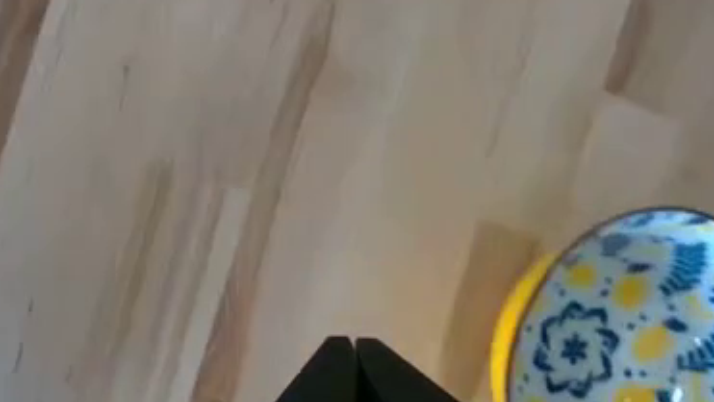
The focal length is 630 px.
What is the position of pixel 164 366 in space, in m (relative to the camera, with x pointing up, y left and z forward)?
(-0.062, 0.072, 0.224)

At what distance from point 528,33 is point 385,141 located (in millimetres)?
78

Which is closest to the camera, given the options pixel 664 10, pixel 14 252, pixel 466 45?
pixel 14 252

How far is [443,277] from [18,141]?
169mm

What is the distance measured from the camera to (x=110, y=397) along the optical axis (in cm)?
21.7

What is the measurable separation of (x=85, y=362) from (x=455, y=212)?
6.13 inches

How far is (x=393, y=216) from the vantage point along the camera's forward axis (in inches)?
9.97

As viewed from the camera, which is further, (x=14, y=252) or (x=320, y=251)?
(x=320, y=251)

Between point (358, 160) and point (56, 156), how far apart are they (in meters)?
0.11

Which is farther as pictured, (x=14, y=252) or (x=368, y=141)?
(x=368, y=141)

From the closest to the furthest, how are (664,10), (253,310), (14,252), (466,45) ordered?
(14,252) → (253,310) → (466,45) → (664,10)

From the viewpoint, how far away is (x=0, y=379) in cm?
20.6

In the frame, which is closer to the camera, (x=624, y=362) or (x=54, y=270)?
(x=54, y=270)

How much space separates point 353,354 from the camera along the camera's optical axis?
9.6cm

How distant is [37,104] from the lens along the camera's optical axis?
212 millimetres

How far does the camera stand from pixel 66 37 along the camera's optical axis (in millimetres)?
215

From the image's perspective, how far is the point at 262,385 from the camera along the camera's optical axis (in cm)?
23.5

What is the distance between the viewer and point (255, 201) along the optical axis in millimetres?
236

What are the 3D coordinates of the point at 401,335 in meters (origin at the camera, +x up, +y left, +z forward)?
(-0.055, -0.018, 0.254)

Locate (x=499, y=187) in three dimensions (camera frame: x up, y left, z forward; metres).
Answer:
(0.005, -0.059, 0.268)

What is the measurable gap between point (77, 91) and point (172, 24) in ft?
0.14

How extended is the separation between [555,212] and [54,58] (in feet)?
0.68

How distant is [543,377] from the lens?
0.27m
